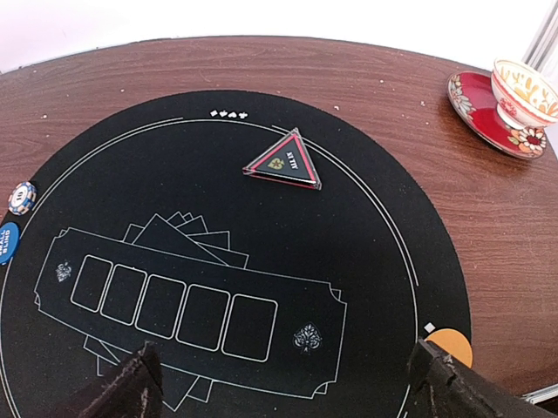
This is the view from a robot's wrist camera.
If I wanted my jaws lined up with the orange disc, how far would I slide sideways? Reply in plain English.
Looks like 12.5 cm to the right.
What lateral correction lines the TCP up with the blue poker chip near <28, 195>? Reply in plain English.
Roughly 28.4 cm to the left for the blue poker chip near <28, 195>.
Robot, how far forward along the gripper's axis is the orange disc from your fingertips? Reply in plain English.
Still 6.7 cm.
